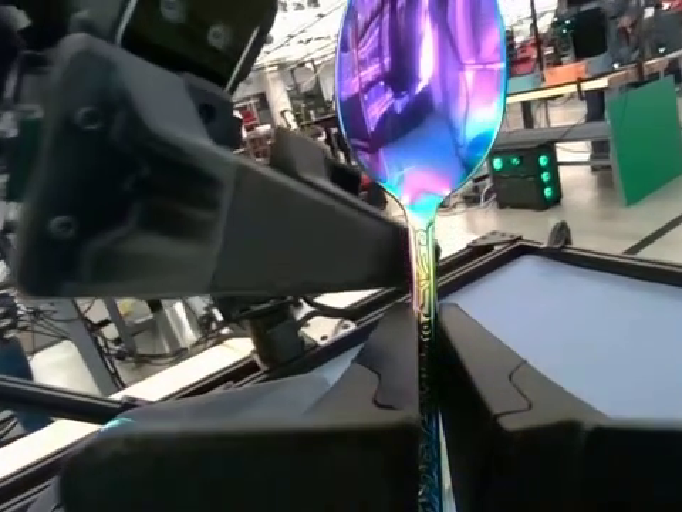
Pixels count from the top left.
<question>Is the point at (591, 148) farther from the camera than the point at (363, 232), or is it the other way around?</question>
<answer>The point at (591, 148).</answer>
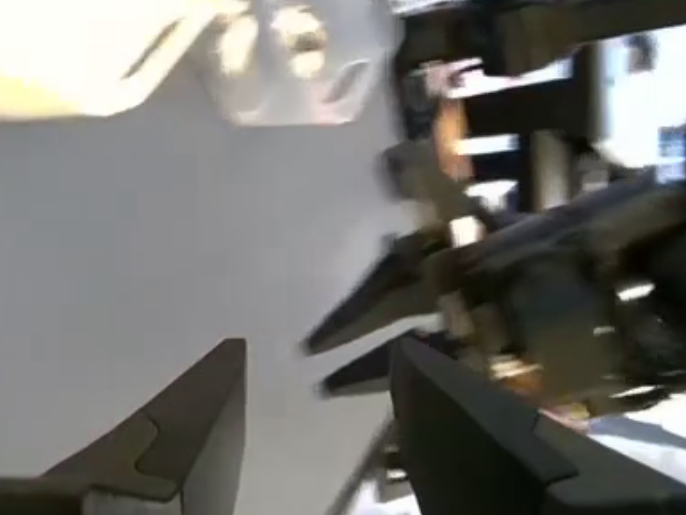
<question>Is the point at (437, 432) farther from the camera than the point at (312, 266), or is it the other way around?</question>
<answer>The point at (312, 266).</answer>
